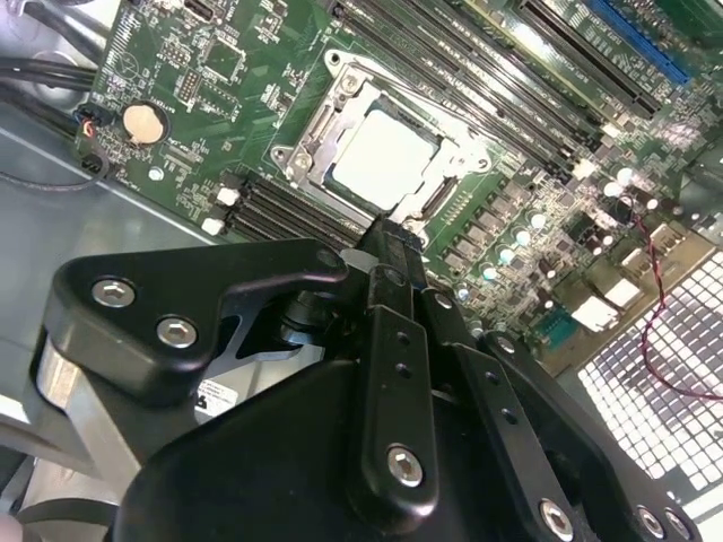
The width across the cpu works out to 44 millimeters.
